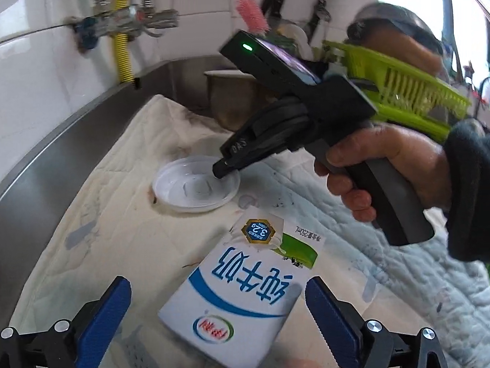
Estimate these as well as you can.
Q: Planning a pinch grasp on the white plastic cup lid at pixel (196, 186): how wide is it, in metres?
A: 0.10 metres
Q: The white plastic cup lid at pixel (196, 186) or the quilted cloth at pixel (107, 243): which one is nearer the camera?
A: the quilted cloth
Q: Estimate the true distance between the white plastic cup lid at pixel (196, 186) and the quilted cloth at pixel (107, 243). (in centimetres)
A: 11 centimetres
